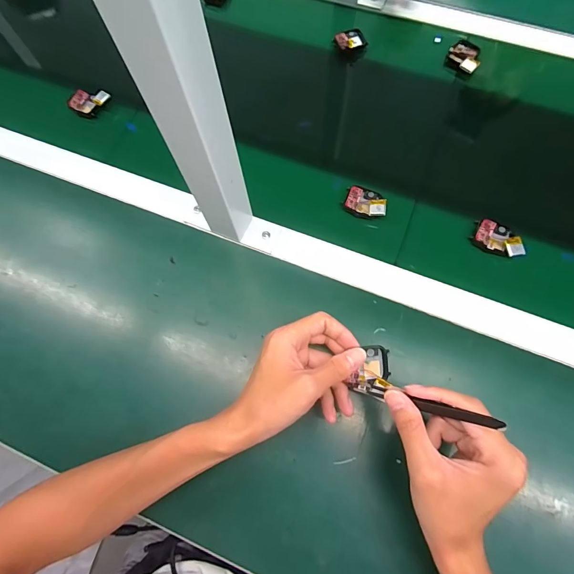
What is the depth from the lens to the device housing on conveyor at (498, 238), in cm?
41.2
